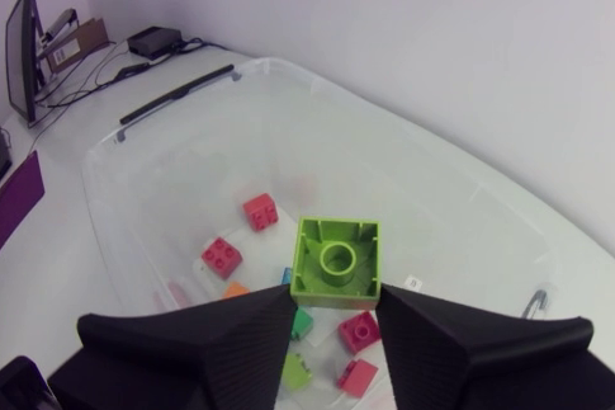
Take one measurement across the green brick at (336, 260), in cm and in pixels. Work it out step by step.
True size ~ 3.2 cm
Edge pixels: (334, 306), (338, 220)
Apparent size = sqrt((338 - 334)**2 + (306 - 220)**2) = 86 px
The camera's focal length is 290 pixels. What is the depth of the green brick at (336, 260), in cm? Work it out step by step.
Depth = focal length * true size / apparent size = 290 * 3.2 / 86 = 10.8 cm
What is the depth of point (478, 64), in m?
0.350
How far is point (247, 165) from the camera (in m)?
0.284
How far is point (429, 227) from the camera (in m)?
0.195
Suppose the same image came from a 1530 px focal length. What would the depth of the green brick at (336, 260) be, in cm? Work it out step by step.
Depth = focal length * true size / apparent size = 1530 * 3.2 / 86 = 56.9 cm
